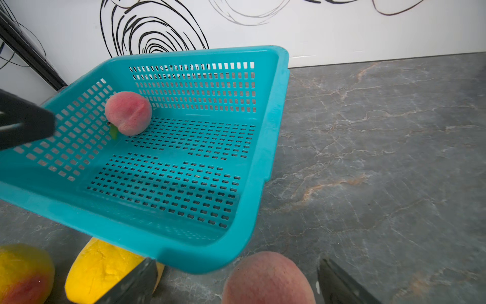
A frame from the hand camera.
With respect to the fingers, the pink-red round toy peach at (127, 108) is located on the left.
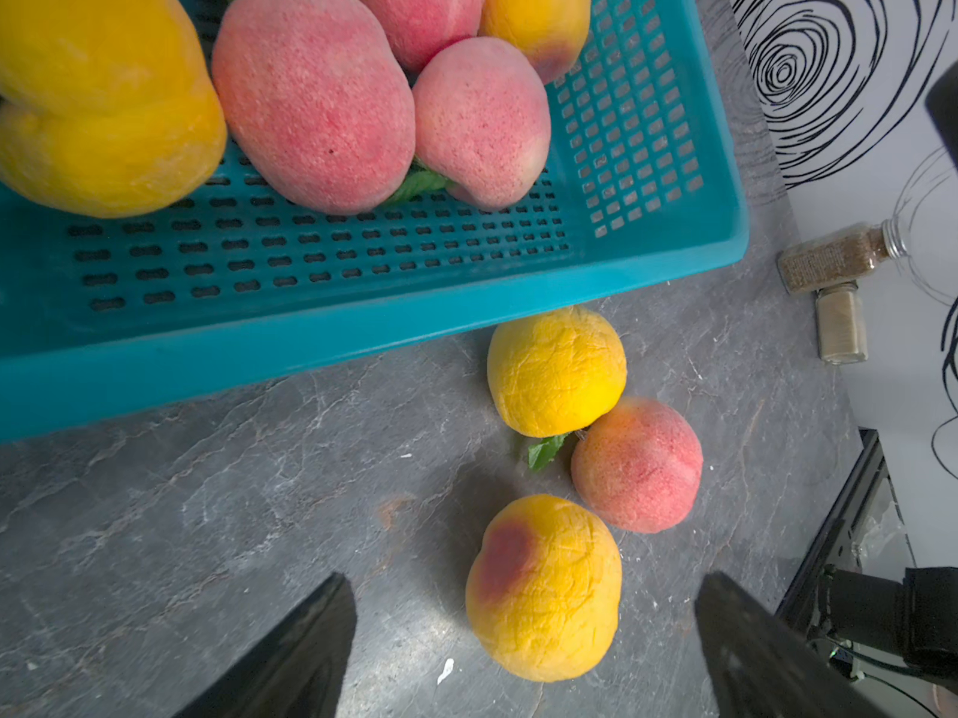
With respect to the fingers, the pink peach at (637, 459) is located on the right.
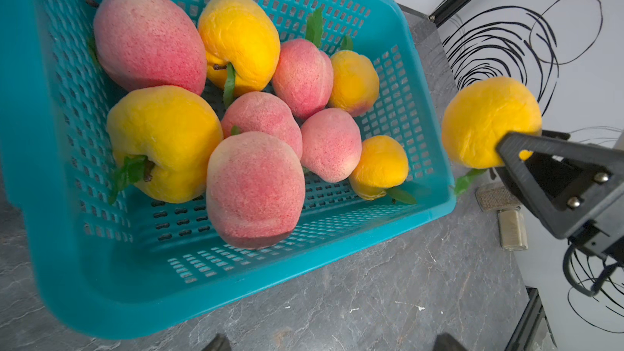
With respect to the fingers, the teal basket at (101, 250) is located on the left.
